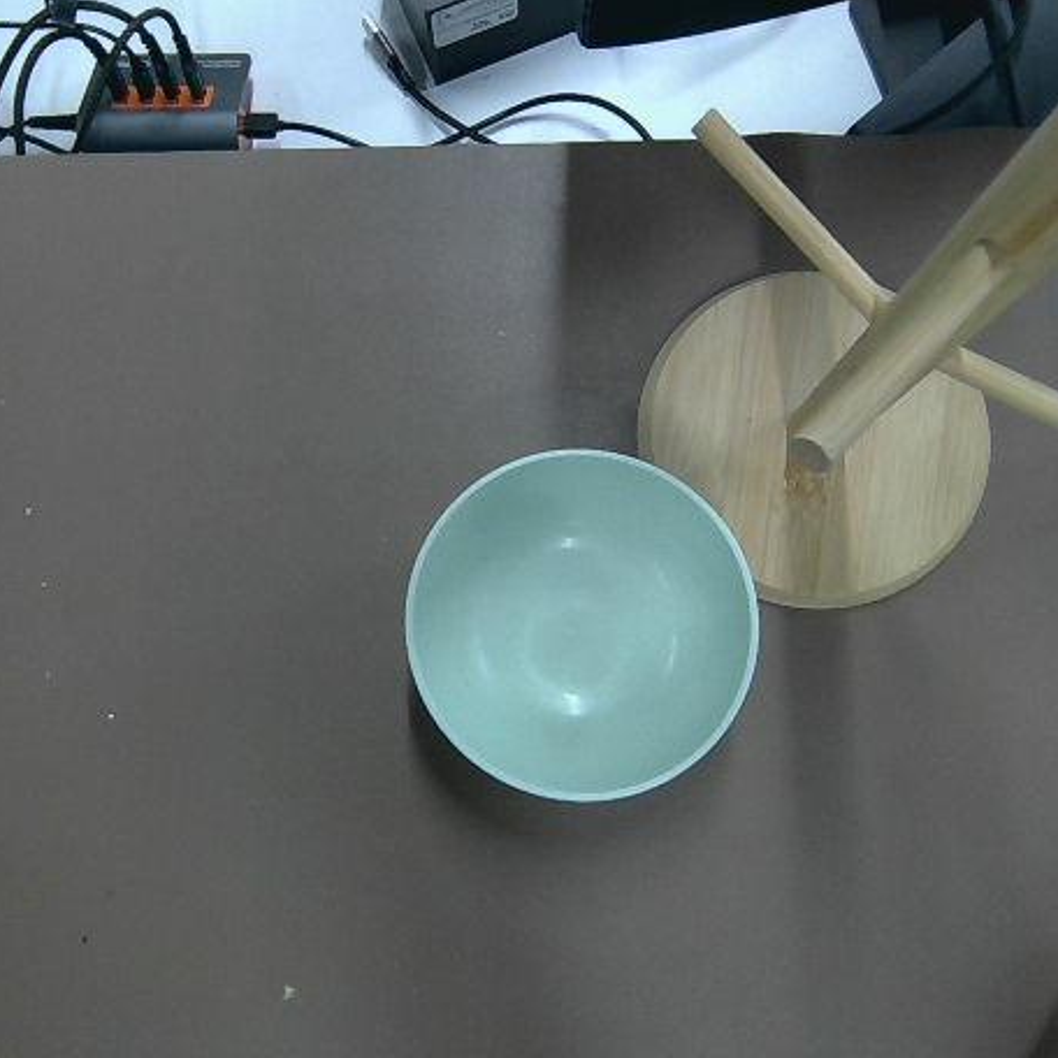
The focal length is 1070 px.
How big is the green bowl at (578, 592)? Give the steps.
Physical size ≈ 13.4 cm
Edges: (407, 625), (757, 625)
Size in pixels = 757 − 407 = 350 px
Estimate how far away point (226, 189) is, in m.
0.52
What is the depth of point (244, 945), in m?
0.45
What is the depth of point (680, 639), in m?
0.44
